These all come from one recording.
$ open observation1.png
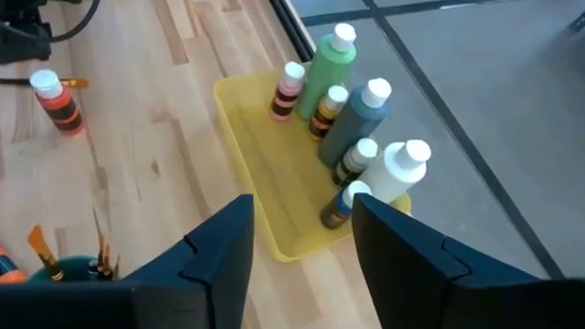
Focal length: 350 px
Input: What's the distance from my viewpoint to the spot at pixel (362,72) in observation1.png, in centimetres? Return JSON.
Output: {"estimate_cm": 179.8}
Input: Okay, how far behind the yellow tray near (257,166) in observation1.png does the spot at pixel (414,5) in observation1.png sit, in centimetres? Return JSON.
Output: {"estimate_cm": 165.9}
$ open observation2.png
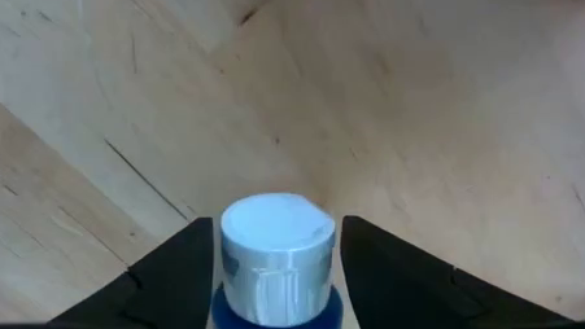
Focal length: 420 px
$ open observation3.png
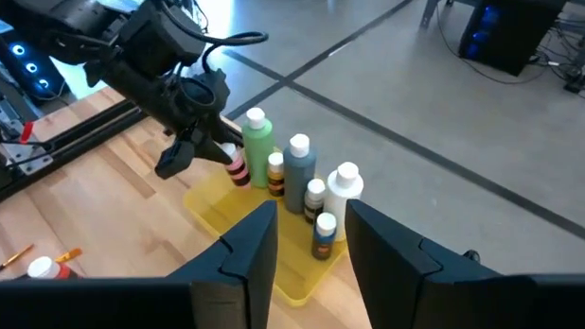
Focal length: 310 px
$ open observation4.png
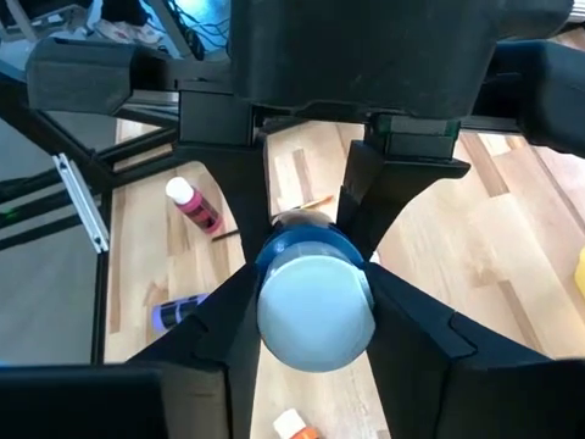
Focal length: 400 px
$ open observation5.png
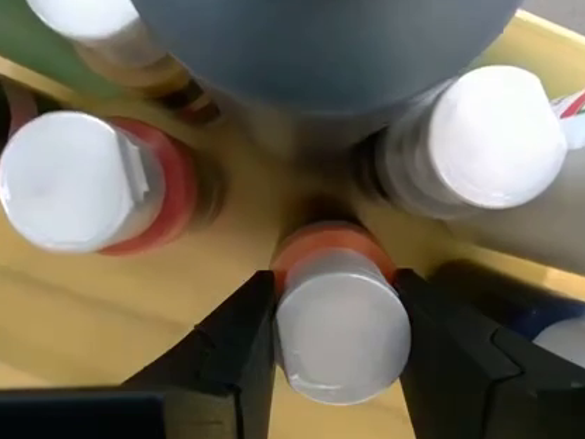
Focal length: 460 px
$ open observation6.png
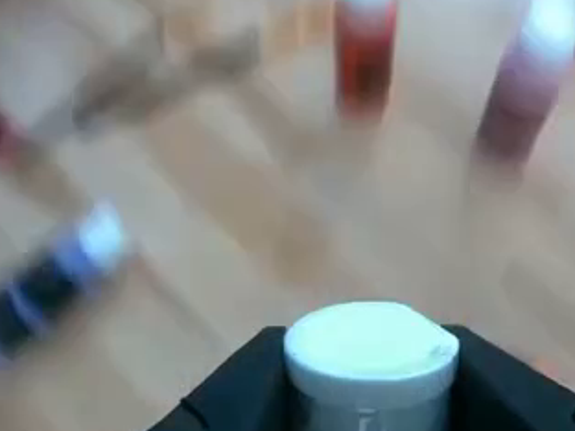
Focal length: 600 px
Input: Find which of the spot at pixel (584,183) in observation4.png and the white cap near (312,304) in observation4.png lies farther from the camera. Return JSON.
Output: {"estimate": "spot at pixel (584,183) in observation4.png"}
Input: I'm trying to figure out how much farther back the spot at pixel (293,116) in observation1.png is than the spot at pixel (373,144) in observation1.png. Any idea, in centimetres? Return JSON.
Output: {"estimate_cm": 11.4}
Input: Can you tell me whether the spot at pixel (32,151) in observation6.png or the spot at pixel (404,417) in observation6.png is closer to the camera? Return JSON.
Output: {"estimate": "spot at pixel (404,417) in observation6.png"}
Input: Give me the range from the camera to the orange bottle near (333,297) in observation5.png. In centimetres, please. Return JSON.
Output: {"estimate_cm": 8.3}
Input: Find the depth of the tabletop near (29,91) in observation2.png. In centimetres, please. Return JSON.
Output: {"estimate_cm": 9.5}
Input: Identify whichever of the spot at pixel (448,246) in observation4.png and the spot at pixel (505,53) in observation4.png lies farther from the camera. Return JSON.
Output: {"estimate": "spot at pixel (448,246) in observation4.png"}
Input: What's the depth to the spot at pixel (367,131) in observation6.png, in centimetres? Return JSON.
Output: {"estimate_cm": 36.9}
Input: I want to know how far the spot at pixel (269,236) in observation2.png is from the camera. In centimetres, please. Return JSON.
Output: {"estimate_cm": 9.4}
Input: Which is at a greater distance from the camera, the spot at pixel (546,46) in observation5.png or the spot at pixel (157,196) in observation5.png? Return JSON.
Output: {"estimate": "spot at pixel (546,46) in observation5.png"}
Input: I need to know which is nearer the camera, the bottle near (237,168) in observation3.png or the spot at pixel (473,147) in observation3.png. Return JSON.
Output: {"estimate": "bottle near (237,168) in observation3.png"}
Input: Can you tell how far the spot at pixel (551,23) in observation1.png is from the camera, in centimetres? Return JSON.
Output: {"estimate_cm": 239.5}
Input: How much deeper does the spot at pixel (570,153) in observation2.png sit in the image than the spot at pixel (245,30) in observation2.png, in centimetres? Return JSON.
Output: {"estimate_cm": 2.3}
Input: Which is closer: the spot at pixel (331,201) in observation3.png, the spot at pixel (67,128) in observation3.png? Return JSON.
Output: {"estimate": "spot at pixel (331,201) in observation3.png"}
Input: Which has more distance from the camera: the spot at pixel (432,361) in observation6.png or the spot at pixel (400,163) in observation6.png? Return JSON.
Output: {"estimate": "spot at pixel (400,163) in observation6.png"}
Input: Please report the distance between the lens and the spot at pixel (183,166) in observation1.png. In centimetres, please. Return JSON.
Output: {"estimate_cm": 46.9}
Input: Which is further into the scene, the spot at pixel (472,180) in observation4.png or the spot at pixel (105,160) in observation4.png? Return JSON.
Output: {"estimate": "spot at pixel (105,160) in observation4.png"}
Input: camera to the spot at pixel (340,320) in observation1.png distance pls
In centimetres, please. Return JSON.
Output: {"estimate_cm": 43.0}
